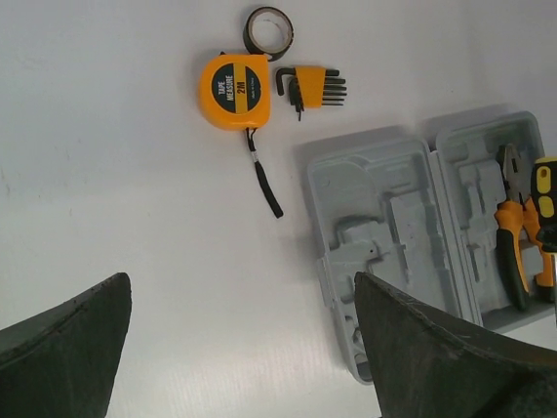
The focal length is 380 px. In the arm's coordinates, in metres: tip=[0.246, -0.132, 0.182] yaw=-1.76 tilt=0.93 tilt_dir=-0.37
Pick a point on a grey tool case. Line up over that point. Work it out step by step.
Grey tool case: at (404, 212)
Where the gripper would land: (199, 263)
Gap right in the image ≈ 0.185 m
Gap up in the image ≈ 0.043 m
Image right, in the arm's axes = (cos(yaw), sin(yaw)) = (cos(-1.76), sin(-1.76)) = (-0.188, -0.982)
Image up, in the arm's axes = (-sin(yaw), cos(yaw)) = (0.982, -0.188)
Move = gap right * image right + gap up * image up = 0.185 * (-0.188, -0.982) + 0.043 * (0.982, -0.188) = (0.007, -0.190) m
Target = tip + move = (0.246, -0.132) + (0.007, -0.190) = (0.253, -0.322) m
Length of the move = sqrt(0.007^2 + (-0.190)^2) = 0.190 m
Already lined up (within 0.02 m)? 0.190 >= 0.02, so no
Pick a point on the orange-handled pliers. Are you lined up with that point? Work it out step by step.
Orange-handled pliers: at (516, 214)
Where the gripper would land: (199, 263)
Gap right in the image ≈ 0.301 m
Gap up in the image ≈ 0.041 m
Image right, in the arm's axes = (cos(yaw), sin(yaw)) = (cos(-1.76), sin(-1.76)) = (-0.188, -0.982)
Image up, in the arm's axes = (-sin(yaw), cos(yaw)) = (0.982, -0.188)
Move = gap right * image right + gap up * image up = 0.301 * (-0.188, -0.982) + 0.041 * (0.982, -0.188) = (-0.016, -0.303) m
Target = tip + move = (0.246, -0.132) + (-0.016, -0.303) = (0.230, -0.435) m
Length of the move = sqrt((-0.016)^2 + (-0.303)^2) = 0.303 m
Lined up (within 0.02 m)? 0.303 >= 0.02, so no
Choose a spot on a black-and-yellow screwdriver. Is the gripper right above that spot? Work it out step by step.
Black-and-yellow screwdriver: at (538, 190)
Where the gripper would land: (199, 263)
Gap right in the image ≈ 0.305 m
Gap up in the image ≈ 0.060 m
Image right, in the arm's axes = (cos(yaw), sin(yaw)) = (cos(-1.76), sin(-1.76)) = (-0.188, -0.982)
Image up, in the arm's axes = (-sin(yaw), cos(yaw)) = (0.982, -0.188)
Move = gap right * image right + gap up * image up = 0.305 * (-0.188, -0.982) + 0.060 * (0.982, -0.188) = (0.002, -0.311) m
Target = tip + move = (0.246, -0.132) + (0.002, -0.311) = (0.248, -0.443) m
Length of the move = sqrt(0.002^2 + (-0.311)^2) = 0.311 m
Lined up (within 0.02 m)? 0.311 >= 0.02, so no
